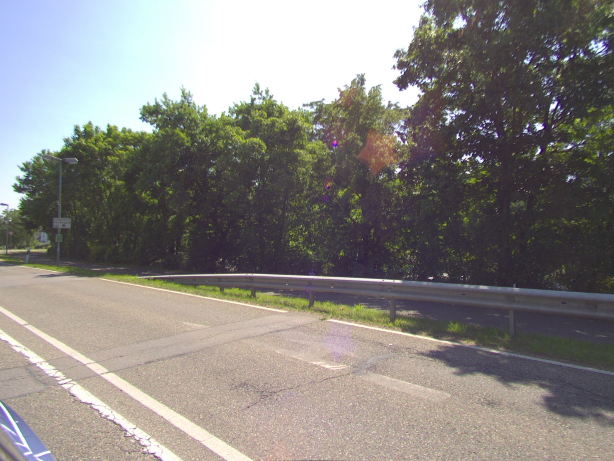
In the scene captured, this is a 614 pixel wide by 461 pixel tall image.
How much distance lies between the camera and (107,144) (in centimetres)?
3096

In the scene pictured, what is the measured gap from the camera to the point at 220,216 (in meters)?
19.2

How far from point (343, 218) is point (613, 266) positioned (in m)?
8.31

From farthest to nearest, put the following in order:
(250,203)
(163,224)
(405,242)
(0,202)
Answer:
(0,202)
(163,224)
(250,203)
(405,242)

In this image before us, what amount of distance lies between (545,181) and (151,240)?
22.3m

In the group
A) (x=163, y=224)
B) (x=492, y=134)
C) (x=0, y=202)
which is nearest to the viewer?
(x=492, y=134)

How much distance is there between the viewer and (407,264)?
15.3 meters

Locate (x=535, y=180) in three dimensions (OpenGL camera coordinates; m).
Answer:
(5.83, 1.24, -9.64)

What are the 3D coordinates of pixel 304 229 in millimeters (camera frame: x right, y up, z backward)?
(-76, 35, -16803)

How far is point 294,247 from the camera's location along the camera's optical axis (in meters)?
17.1

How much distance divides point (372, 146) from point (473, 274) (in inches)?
215

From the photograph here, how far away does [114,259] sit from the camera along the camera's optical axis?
2967cm

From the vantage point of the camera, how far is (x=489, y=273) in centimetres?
1089

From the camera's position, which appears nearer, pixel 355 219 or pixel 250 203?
pixel 355 219

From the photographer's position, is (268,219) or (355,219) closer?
(355,219)

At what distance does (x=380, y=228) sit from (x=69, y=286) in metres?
10.1

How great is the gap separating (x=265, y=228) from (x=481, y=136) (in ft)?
33.3

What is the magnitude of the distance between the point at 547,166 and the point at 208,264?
16.2 m

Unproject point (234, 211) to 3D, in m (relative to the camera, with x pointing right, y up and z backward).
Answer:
(-3.71, 0.97, -19.85)

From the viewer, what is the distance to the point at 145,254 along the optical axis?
26.3m

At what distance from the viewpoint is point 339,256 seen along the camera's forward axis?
1594 centimetres

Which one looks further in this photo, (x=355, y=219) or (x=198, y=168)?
(x=198, y=168)

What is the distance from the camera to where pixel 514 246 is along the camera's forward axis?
9981 millimetres
